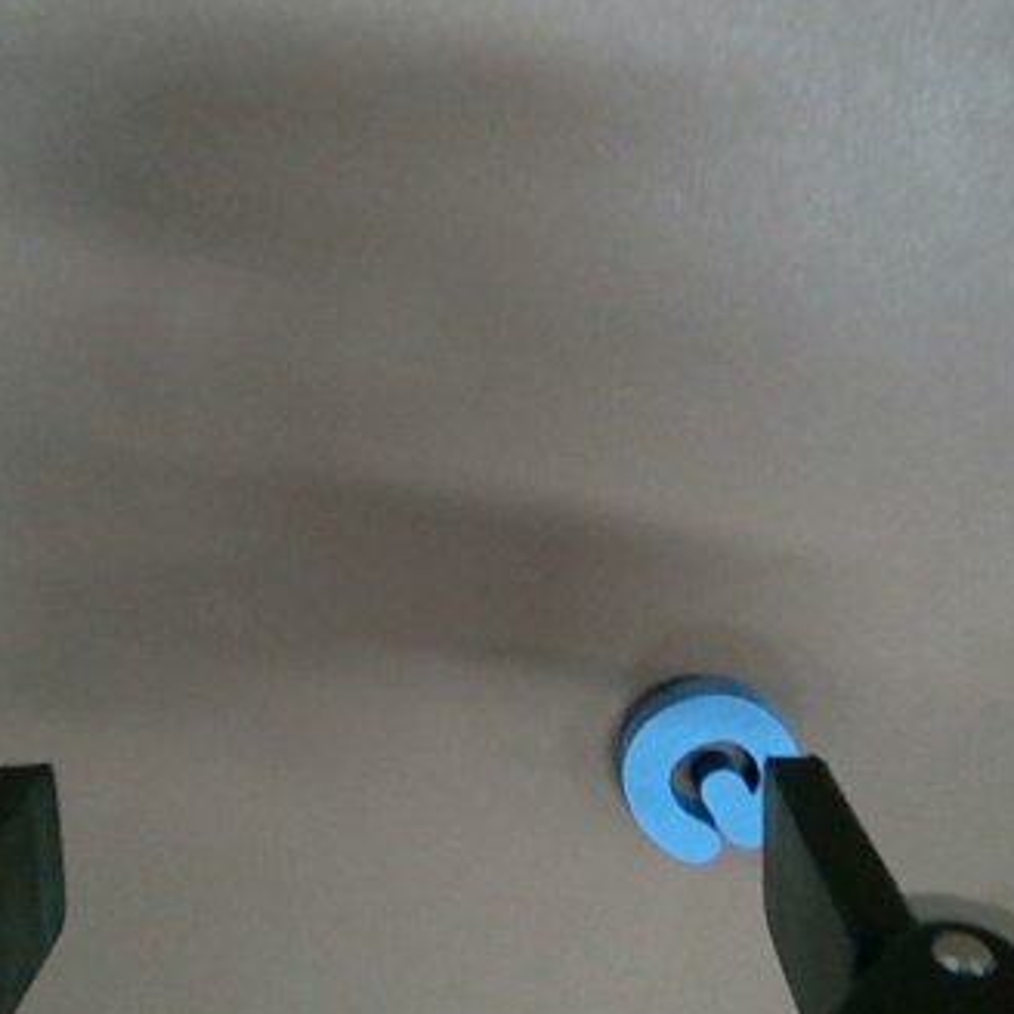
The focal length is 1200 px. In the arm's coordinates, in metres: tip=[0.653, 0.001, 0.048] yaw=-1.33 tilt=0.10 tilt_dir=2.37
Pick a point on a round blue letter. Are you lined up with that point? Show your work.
Round blue letter: pixel (703, 771)
Where the gripper would land: (452, 626)
Gap right in the image ≈ 0.045 m
Gap up in the image ≈ -0.026 m
Image right, in the arm's axes = (cos(yaw), sin(yaw)) = (cos(-1.33), sin(-1.33)) = (0.238, -0.971)
Image up, in the arm's axes = (-sin(yaw), cos(yaw)) = (0.971, 0.238)
Move = gap right · image right + gap up · image up = 0.045 · (0.238, -0.971) + (-0.026) · (0.971, 0.238) = (-0.015, -0.050) m
New position = tip + move = (0.653, 0.001) + (-0.015, -0.050) = (0.638, -0.049) m
Length of the move = √((-0.015)² + (-0.050)²) = 0.052 m
Lined up (within 0.02 m)? 0.052 ≥ 0.02, so no
